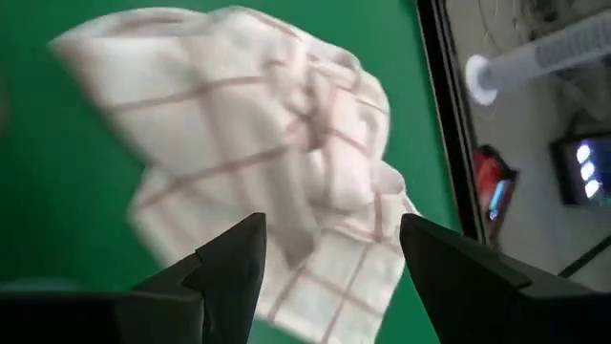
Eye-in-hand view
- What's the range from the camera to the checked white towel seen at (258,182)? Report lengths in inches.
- 8.4 in.
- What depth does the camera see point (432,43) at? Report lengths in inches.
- 14.9 in.
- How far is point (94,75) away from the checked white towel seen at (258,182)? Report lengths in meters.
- 0.122 m.
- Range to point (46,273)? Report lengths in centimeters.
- 19.2 cm.
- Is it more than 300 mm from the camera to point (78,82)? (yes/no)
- No.
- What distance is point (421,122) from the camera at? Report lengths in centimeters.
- 36.6 cm.
